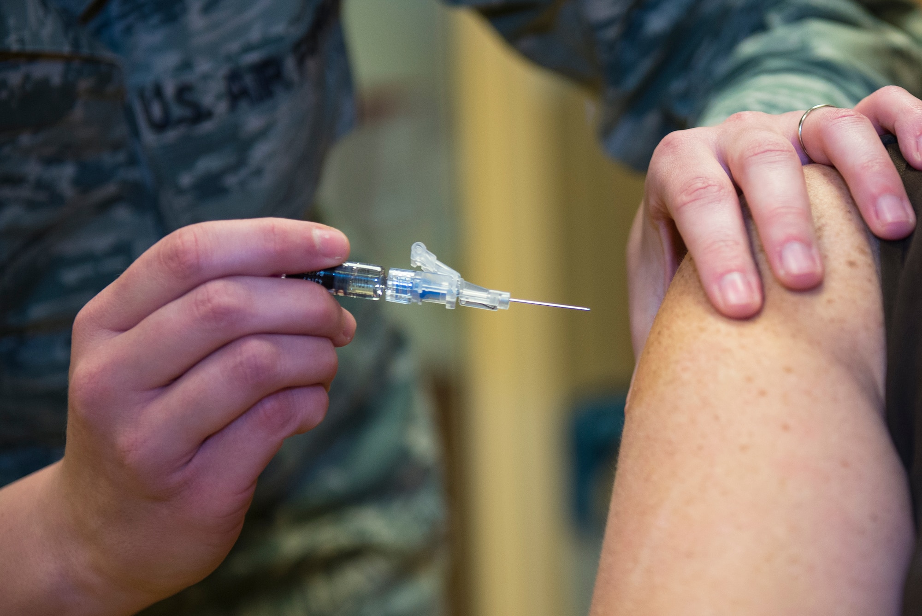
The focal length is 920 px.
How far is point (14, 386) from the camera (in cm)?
38.3
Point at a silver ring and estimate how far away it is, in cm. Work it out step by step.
Location: (802, 127)
Edge pixels: (804, 155), (814, 105)
Size in the image = √((814 − 804)² + (155 − 105)²) = 51 px
Real size ≈ 1.5 cm
Depth = focal length × real size / size in the image = 920 × 1.5 / 51 = 27.1 cm
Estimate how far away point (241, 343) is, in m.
0.271
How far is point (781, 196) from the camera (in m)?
0.250
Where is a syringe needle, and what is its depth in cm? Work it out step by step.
Location: (548, 304)
Edge pixels: (509, 299), (588, 309)
Size in the image = √((588 − 509)² + (309 − 299)²) = 80 px
Real size ≈ 2.5 cm
Depth = focal length × real size / size in the image = 920 × 2.5 / 80 = 28.8 cm
